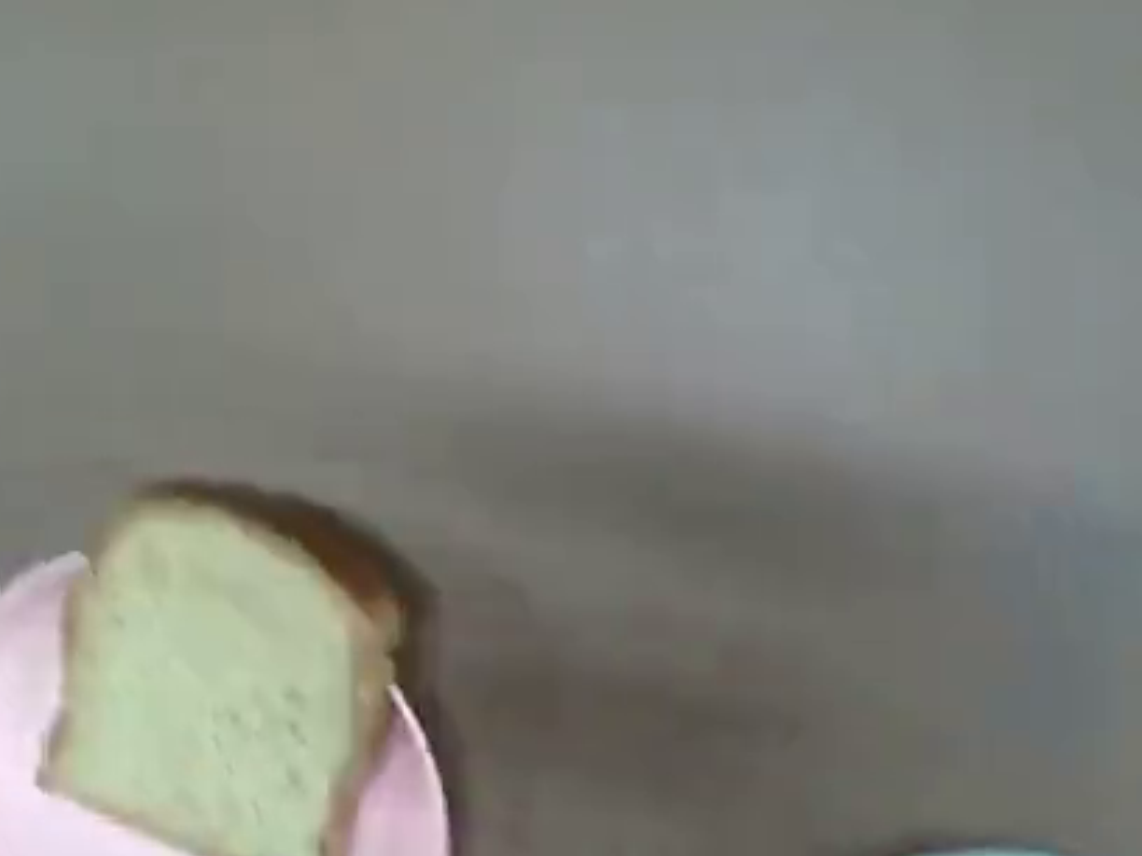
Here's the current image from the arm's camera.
Confirm or deny: the bread at (230,636) is wider than 300 millimeters. Reply YES or NO.
NO

